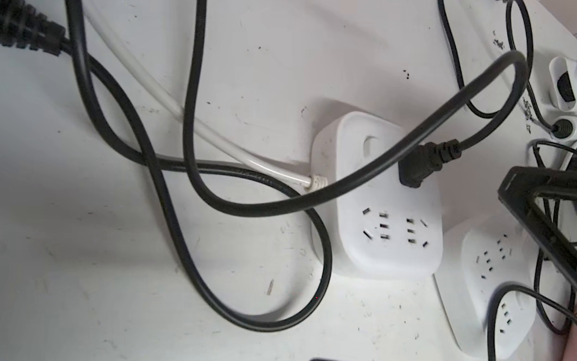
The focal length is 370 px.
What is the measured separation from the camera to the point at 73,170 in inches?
6.51

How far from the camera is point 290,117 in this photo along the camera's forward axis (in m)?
0.237

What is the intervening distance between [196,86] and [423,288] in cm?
20.5

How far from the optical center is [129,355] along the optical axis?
0.516ft

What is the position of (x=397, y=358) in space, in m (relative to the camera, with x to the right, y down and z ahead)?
(0.075, 0.114, 0.236)

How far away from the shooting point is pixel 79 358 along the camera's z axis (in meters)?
0.149

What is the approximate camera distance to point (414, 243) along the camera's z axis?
0.230 m

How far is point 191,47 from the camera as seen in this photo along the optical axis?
213mm

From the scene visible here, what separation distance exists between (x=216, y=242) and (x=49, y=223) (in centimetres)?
7.0

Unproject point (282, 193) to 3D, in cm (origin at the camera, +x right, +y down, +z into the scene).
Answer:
(-0.2, 0.8, 21.7)

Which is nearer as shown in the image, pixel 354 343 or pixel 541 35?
pixel 354 343

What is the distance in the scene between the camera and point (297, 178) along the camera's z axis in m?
0.226

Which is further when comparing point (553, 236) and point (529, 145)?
point (529, 145)

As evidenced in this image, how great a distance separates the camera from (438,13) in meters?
0.385

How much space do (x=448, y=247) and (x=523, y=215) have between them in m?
0.111

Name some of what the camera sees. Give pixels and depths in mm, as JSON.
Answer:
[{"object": "white power strip", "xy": [382, 209], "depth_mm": 220}]
